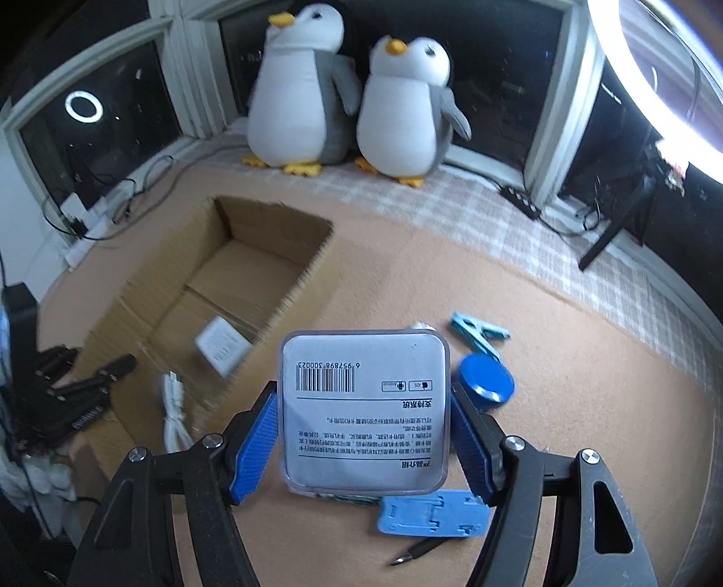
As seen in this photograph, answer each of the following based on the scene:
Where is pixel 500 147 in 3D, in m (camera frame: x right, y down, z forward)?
(0.214, -0.258, 0.339)

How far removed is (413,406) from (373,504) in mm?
114

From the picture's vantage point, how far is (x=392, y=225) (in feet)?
0.989

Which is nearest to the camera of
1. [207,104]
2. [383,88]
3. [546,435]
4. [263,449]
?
[263,449]

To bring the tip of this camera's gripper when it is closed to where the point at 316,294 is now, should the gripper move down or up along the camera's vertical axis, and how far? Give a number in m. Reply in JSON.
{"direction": "up", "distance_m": 0.051}

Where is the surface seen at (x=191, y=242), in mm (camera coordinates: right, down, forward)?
(-183, -76, 251)

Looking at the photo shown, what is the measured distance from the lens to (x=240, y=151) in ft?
1.439

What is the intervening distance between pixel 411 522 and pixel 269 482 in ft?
0.348

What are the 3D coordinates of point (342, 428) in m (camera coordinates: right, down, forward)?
(-0.008, 0.043, 0.098)

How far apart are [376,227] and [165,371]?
0.878 ft

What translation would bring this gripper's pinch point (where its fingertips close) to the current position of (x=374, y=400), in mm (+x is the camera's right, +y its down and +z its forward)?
(3, -4, -29)

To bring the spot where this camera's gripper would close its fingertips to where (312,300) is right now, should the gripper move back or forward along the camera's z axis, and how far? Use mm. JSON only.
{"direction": "forward", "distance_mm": 82}

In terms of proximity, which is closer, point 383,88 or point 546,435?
point 546,435

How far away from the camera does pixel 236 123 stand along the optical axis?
0.503 m

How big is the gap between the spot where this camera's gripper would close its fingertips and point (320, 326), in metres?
0.119

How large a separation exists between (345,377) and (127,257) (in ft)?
1.373

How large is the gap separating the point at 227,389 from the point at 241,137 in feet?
1.905

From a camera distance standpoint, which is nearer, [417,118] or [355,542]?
[355,542]

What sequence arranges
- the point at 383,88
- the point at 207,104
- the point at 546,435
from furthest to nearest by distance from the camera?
the point at 207,104
the point at 383,88
the point at 546,435

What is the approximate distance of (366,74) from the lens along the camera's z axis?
286 millimetres

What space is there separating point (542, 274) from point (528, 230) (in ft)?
0.249

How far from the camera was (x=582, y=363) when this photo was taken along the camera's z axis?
0.209 meters

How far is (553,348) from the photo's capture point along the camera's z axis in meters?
0.219

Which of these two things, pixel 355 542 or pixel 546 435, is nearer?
pixel 355 542

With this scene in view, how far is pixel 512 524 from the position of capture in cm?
4.2

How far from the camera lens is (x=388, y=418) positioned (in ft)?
0.321

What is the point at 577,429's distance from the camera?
178 millimetres
